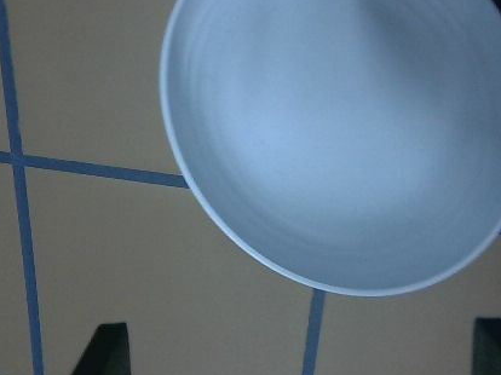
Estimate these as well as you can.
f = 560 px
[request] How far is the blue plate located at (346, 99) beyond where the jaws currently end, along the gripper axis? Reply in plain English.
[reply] Projected onto the approach axis, the distance from the fingertips to the blue plate located at (346, 99) comes to 20 centimetres.
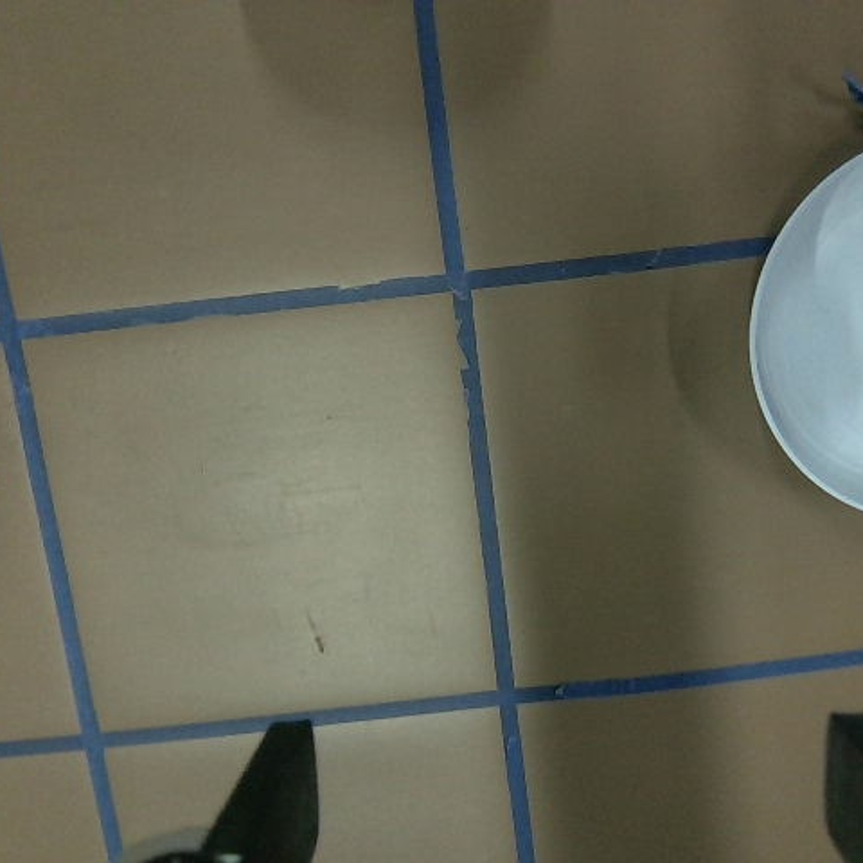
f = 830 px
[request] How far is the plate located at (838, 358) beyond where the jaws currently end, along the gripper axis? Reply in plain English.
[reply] Projected onto the approach axis, the distance from the fingertips to the plate located at (838, 358) comes to 30 centimetres.
